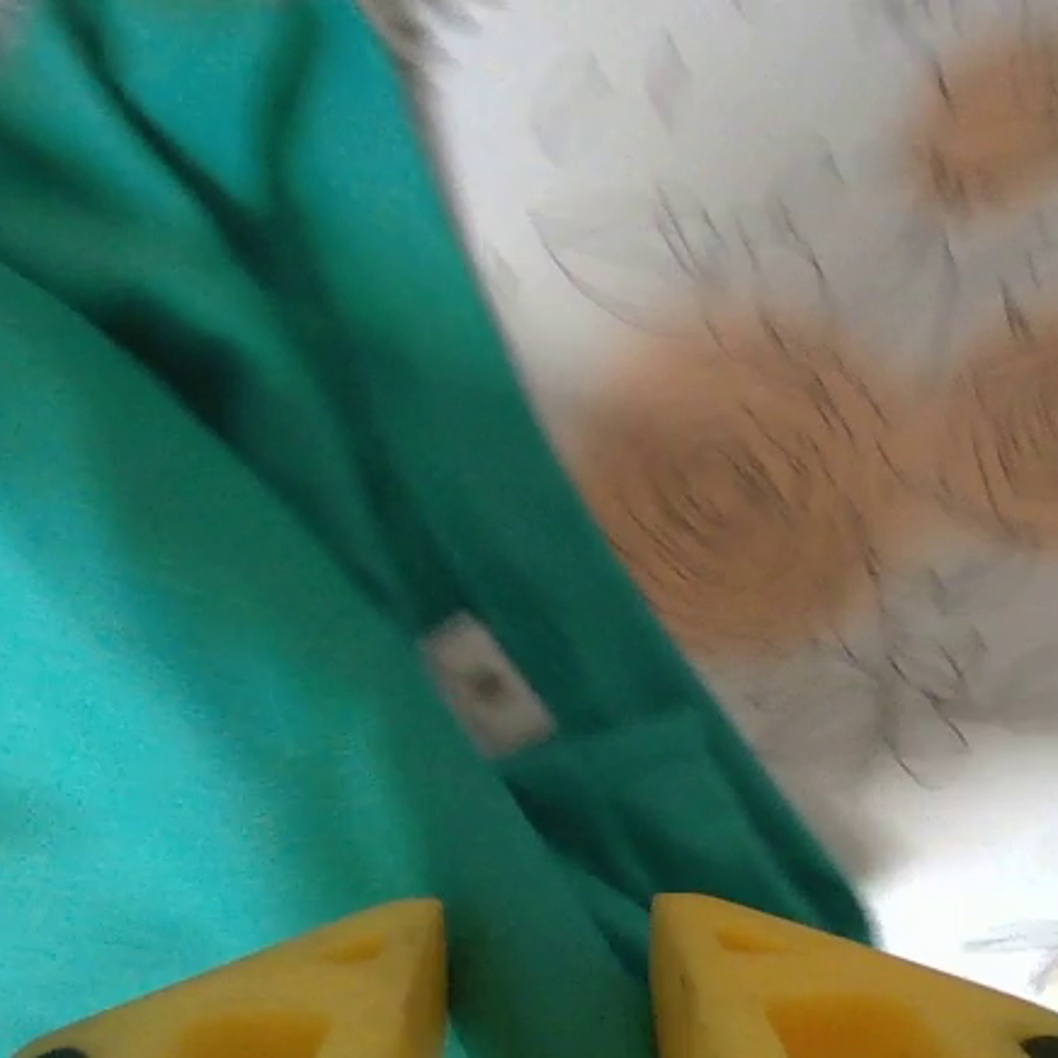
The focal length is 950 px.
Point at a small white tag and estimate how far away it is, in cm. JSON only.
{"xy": [491, 697], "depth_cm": 13.4}
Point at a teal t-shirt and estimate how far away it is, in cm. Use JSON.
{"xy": [139, 454], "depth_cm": 11.3}
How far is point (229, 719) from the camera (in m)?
0.10
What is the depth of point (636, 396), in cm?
13.1
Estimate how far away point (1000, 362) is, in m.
0.12
